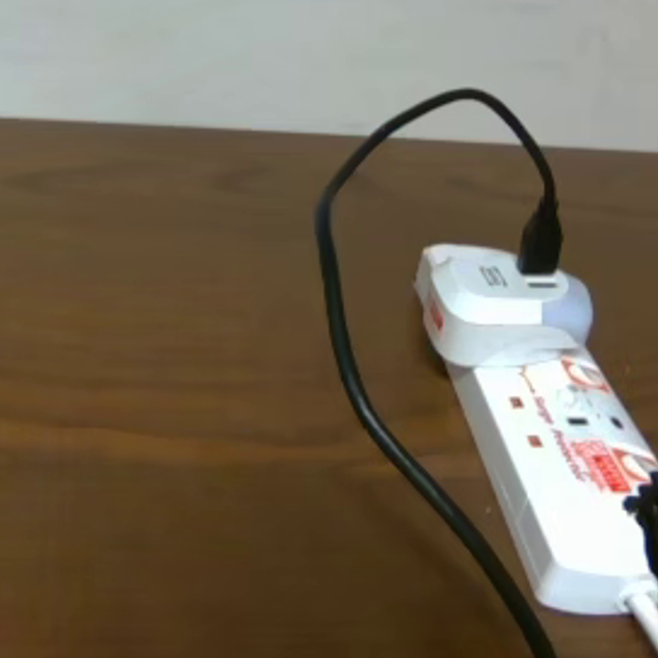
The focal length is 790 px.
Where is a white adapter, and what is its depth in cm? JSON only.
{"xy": [567, 451], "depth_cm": 31.0}
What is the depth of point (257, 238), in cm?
48.7
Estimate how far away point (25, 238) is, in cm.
47.0
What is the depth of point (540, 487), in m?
0.294
